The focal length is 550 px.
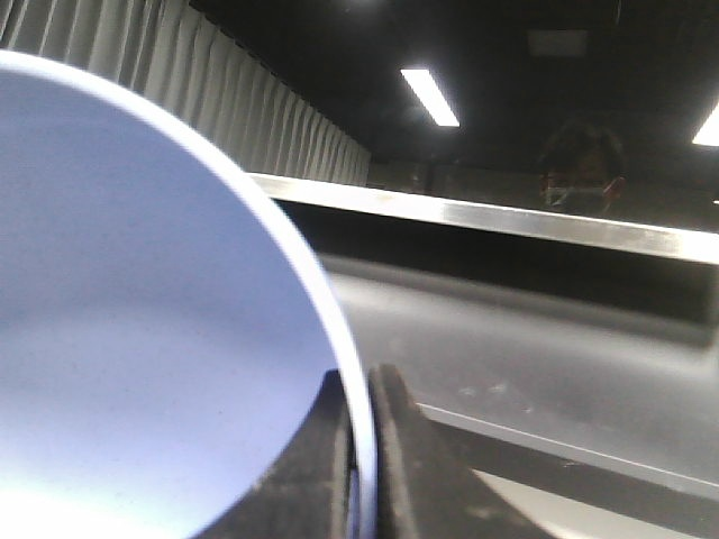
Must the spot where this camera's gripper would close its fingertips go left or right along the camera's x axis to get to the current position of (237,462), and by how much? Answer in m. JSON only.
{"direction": "left", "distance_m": 0.034}

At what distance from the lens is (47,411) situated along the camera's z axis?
149mm

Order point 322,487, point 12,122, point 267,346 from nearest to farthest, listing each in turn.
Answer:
point 322,487, point 12,122, point 267,346

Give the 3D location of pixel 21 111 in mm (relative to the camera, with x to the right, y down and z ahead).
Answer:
(-72, -31, 118)

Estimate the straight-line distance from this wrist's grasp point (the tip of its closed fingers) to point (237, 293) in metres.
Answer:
0.047

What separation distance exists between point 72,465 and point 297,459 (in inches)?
3.99

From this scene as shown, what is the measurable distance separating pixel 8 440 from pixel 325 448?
11.2 cm

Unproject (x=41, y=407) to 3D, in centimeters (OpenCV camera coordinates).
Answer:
(-8.7, 4.0, 14.9)

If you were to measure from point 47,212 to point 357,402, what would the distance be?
0.097 metres

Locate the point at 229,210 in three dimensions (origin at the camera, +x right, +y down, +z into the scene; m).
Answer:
(-0.031, -0.011, 0.128)

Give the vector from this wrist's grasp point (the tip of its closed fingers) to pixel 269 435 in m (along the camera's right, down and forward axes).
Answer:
(-0.025, 0.014, 0.025)

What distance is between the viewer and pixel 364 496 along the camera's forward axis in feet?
0.289

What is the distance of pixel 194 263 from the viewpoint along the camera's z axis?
14.2cm

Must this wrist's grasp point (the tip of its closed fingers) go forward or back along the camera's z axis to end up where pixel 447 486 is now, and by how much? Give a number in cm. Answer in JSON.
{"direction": "back", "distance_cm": 4.6}

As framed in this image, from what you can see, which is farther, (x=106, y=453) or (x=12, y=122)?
(x=106, y=453)

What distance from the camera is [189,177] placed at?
0.413ft

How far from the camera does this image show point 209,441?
0.146 meters

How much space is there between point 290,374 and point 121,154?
2.61 inches

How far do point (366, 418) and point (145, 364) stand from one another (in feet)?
0.277

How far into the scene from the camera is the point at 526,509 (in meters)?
0.377

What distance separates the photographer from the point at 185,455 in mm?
147

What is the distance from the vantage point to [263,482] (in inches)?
2.89

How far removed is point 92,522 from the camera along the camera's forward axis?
0.147 metres

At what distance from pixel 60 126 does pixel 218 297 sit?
53 mm

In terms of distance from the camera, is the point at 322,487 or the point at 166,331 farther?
the point at 166,331

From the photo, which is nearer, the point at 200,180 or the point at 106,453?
the point at 200,180

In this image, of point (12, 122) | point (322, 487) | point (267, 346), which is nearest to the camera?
point (322, 487)
